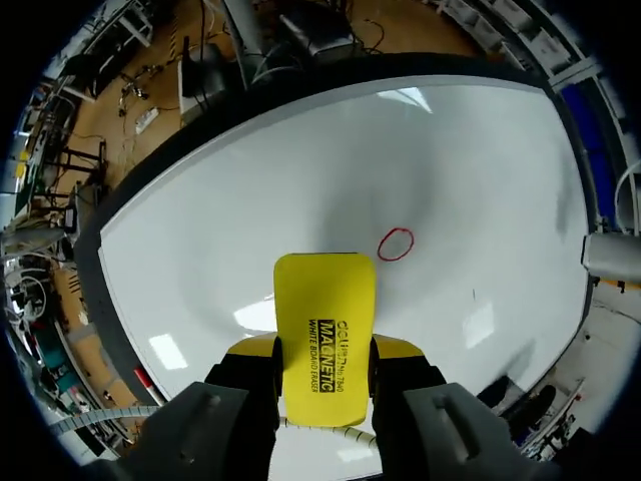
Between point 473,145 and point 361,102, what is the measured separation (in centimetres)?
13.0

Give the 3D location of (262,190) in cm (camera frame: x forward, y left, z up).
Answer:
(17.4, 5.4, 4.7)

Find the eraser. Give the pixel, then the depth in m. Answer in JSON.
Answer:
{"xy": [325, 330], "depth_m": 0.095}

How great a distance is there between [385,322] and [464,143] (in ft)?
0.662

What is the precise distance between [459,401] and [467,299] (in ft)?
0.577

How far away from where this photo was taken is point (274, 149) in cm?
17.1

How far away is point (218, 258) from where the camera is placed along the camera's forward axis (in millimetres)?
178

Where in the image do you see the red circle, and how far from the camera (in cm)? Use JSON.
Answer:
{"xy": [394, 245], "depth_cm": 17.7}

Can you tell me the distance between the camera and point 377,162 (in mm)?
172

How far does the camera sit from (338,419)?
9.2 centimetres

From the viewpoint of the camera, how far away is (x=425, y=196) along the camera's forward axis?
17.4 centimetres

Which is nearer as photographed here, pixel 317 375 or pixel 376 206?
pixel 317 375

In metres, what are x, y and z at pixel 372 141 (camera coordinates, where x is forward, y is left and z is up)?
(0.171, -0.042, 0.093)

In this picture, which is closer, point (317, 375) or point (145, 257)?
point (317, 375)

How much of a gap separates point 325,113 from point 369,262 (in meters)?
0.149

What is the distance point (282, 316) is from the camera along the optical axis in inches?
3.76

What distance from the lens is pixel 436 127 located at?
169mm

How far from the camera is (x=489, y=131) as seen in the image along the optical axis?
168 mm
